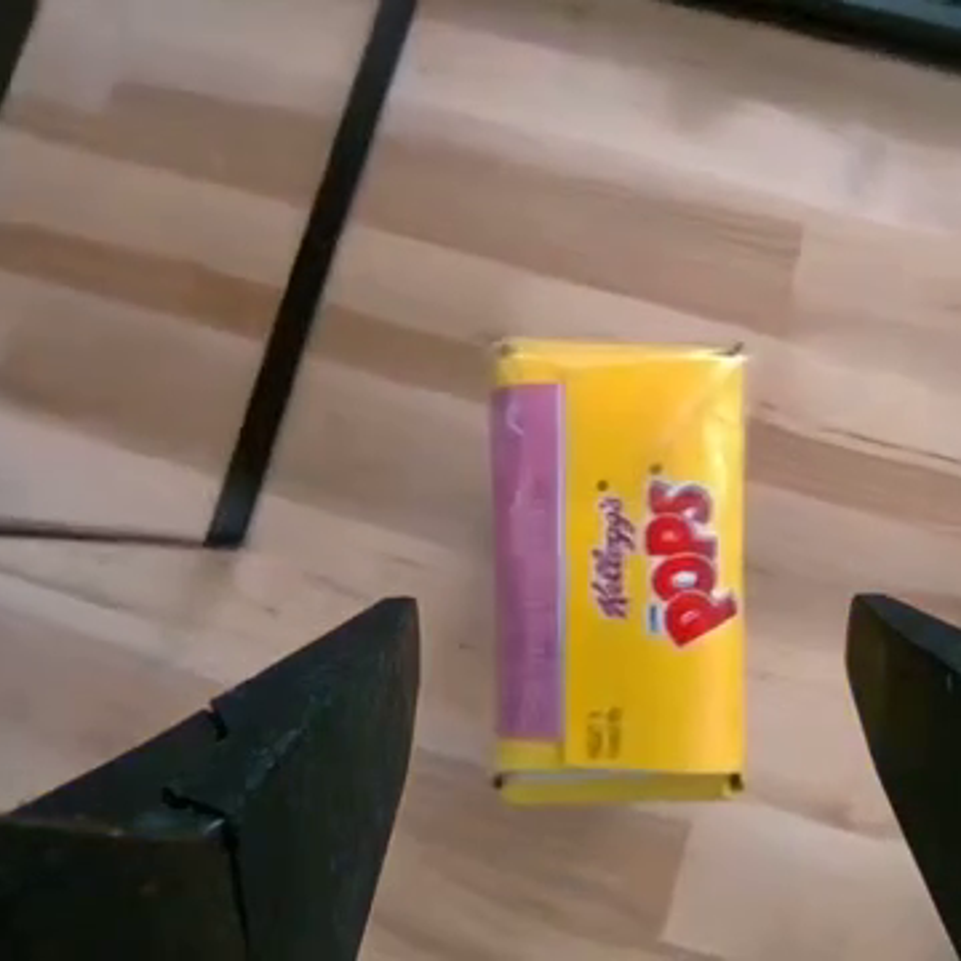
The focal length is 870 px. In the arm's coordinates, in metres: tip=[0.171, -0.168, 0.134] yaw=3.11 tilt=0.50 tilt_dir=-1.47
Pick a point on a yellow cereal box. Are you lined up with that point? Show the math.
Yellow cereal box: pixel (617, 415)
Where the gripper would land: (642, 624)
Gap right in the image ≈ -0.004 m
Gap up in the image ≈ 0.031 m
Image right, in the arm's axes = (cos(yaw), sin(yaw)) = (cos(3.11), sin(3.11)) = (-1.000, 0.032)
Image up, in the arm's axes = (-sin(yaw), cos(yaw)) = (-0.032, -1.000)
Move = gap right × image right + gap up × image up = -0.004 × (-1.000, 0.032) + 0.031 × (-0.032, -1.000) = (0.003, -0.031) m
New position = tip + move = (0.171, -0.168) + (0.003, -0.031) = (0.174, -0.199) m
Length of the move = √(0.003² + (-0.031)²) = 0.031 m
Lined up (within 0.02 m)? 0.031 ≥ 0.02, so no
